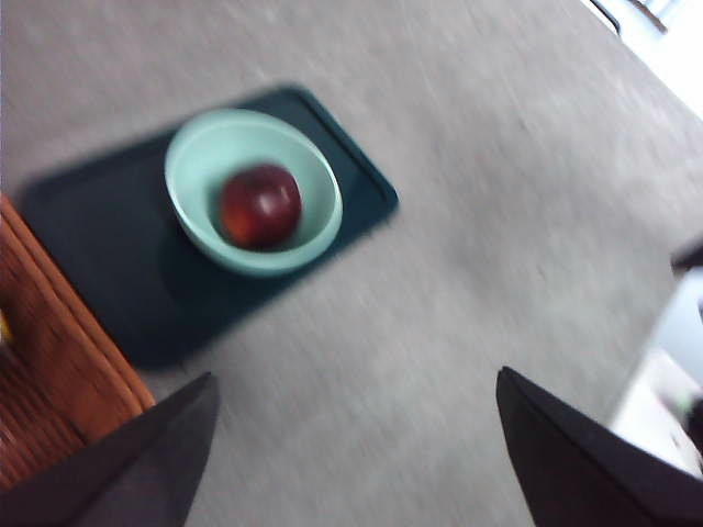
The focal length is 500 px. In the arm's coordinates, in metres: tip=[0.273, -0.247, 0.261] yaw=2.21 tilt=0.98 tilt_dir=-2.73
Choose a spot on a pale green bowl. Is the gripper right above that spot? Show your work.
Pale green bowl: pixel (218, 143)
Going straight down, the gripper lands at: (244, 514)
Error right in the image ≈ -0.057 m
Error up in the image ≈ 0.243 m
Image right, in the arm's axes = (cos(yaw), sin(yaw)) = (cos(2.21), sin(2.21)) = (-0.597, 0.803)
Image up, in the arm's axes = (-sin(yaw), cos(yaw)) = (-0.803, -0.597)
Move = error right × image right + error up × image up = -0.057 × (-0.597, 0.803) + 0.243 × (-0.803, -0.597) = (-0.161, -0.191) m
Target = tip + move = (0.273, -0.247) + (-0.161, -0.191) = (0.112, -0.438) m
Distance to move = √((-0.161)² + (-0.191)²) = 0.250 m
Lined up (within 0.02 m)? 0.250 ≥ 0.02, so no
